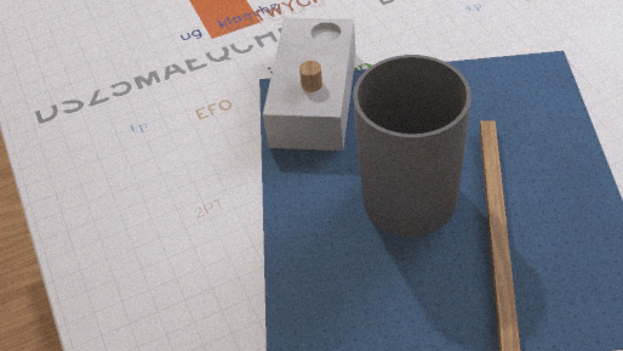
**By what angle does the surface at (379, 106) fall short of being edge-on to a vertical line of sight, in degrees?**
1°

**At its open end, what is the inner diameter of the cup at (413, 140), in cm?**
8.6 cm

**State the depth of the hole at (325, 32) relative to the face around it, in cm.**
0.8 cm

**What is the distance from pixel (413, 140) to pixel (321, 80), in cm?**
18.3 cm

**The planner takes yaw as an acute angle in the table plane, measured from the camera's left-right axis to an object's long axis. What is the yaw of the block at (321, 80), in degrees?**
83°

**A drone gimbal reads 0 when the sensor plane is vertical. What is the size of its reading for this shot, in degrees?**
50°

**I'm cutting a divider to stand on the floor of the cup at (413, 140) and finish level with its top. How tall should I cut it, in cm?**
12.9 cm

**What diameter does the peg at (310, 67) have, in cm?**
2.1 cm

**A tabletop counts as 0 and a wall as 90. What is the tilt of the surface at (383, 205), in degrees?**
88°

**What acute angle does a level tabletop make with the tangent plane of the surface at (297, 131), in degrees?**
90°

